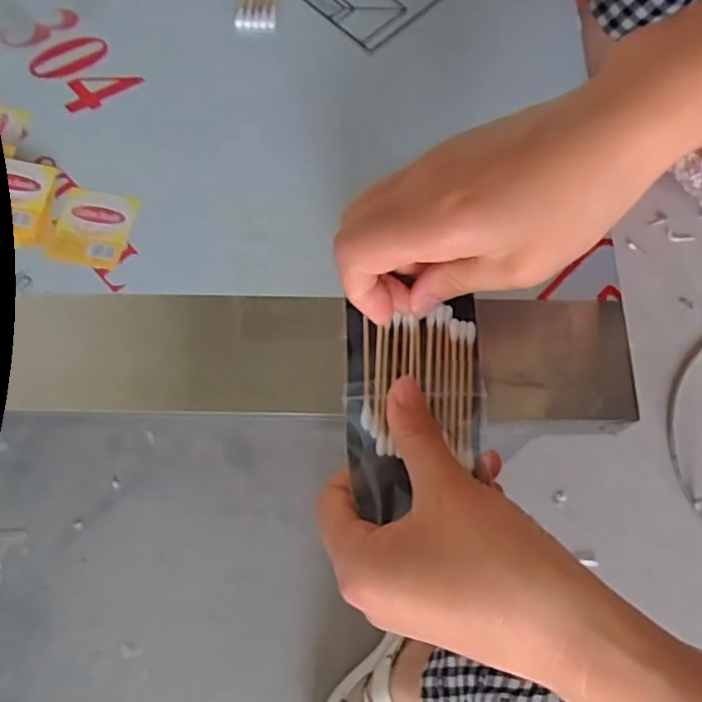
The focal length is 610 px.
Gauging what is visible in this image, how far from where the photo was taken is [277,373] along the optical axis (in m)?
0.284

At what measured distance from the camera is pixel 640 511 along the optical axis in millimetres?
699

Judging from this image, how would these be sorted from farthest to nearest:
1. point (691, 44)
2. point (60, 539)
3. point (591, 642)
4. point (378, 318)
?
1. point (60, 539)
2. point (378, 318)
3. point (691, 44)
4. point (591, 642)

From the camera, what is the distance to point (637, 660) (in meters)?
0.183

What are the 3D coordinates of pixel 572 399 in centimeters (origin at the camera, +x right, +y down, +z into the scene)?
(10.2, 2.2, 27.8)

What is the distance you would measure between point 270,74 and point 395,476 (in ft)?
0.795

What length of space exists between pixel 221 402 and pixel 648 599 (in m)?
0.586

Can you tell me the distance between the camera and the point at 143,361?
0.951 ft

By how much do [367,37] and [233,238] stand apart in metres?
0.152

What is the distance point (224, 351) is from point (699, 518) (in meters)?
0.635

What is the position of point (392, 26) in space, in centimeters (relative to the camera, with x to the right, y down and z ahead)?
(2.5, -19.5, 36.4)

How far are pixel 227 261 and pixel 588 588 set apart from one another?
0.711 ft

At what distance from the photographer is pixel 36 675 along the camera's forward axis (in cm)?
64.3

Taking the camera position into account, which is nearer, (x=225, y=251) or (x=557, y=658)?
(x=557, y=658)

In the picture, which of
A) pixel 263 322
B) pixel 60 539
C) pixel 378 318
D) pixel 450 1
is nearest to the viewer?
pixel 378 318

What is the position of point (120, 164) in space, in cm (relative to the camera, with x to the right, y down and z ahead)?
(-12.5, -10.1, 32.9)

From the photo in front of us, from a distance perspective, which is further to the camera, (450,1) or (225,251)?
(450,1)

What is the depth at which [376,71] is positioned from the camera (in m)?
0.356

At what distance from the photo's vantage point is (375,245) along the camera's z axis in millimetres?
232

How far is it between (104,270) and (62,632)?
0.533m

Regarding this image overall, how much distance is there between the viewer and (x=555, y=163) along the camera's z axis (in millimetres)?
219

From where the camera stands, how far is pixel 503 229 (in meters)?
0.222
